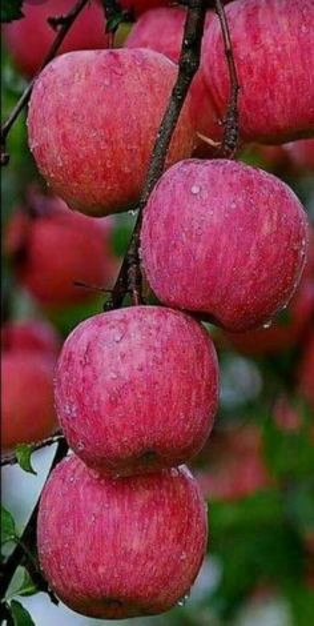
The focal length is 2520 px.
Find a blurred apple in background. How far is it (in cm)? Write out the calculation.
Location: (59, 251)
Edge pixels: (15, 213), (107, 287)
Apparent size = sqrt((107 - 15)**2 + (287 - 213)**2) = 118 px
True size ~ 8.6 cm
Distance = focal length * true size / apparent size = 2520 * 8.6 / 118 = 183.7 cm
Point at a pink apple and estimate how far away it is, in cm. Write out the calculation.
Location: (224, 241)
Edge pixels: (161, 179), (285, 304)
Apparent size = sqrt((285 - 161)**2 + (304 - 179)**2) = 176 px
True size ~ 7.7 cm
Distance = focal length * true size / apparent size = 2520 * 7.7 / 176 = 110.2 cm
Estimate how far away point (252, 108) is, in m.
1.177
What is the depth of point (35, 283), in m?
1.823
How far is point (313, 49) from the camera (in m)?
1.176
